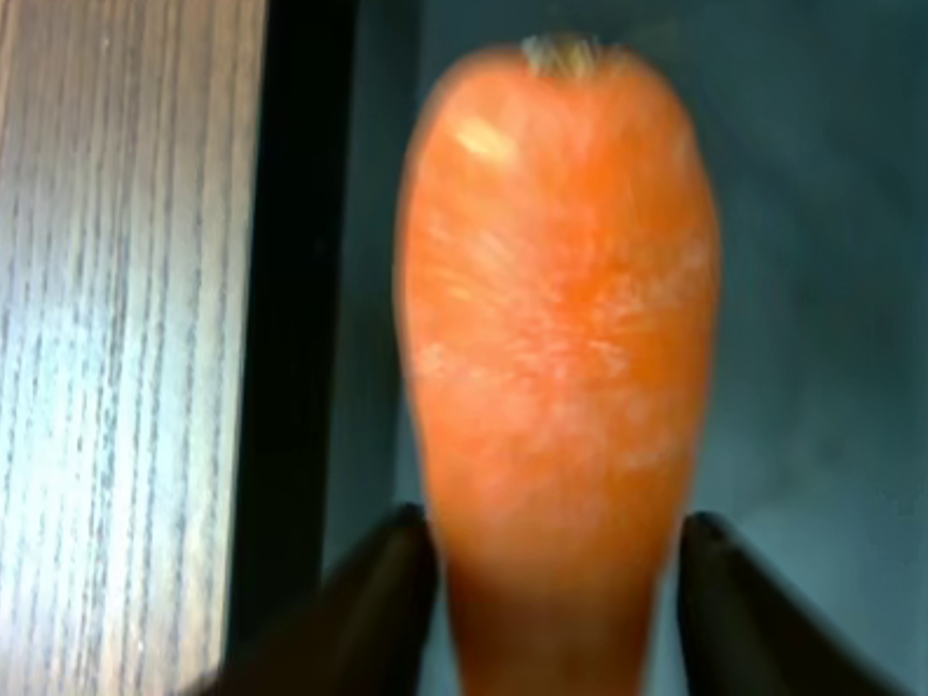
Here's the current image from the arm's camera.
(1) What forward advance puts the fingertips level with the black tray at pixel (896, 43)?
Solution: 146 mm
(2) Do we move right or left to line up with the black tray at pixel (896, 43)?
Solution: Right
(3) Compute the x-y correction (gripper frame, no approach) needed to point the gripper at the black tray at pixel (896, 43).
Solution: Right: 94 mm / up: 38 mm
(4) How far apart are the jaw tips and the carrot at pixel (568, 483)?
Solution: 13 mm
